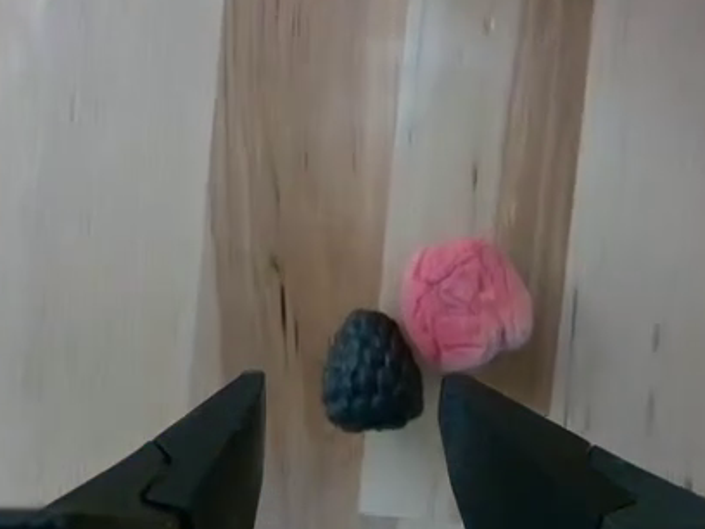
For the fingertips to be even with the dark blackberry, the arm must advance 1.2 centimetres.
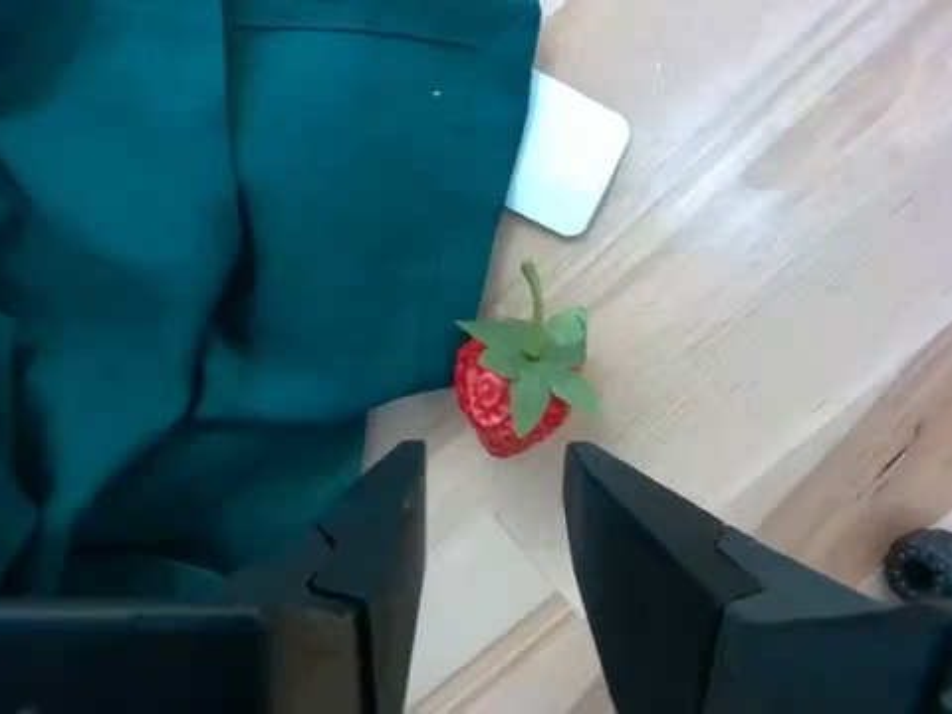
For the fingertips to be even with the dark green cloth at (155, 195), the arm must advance 6.9 centimetres.
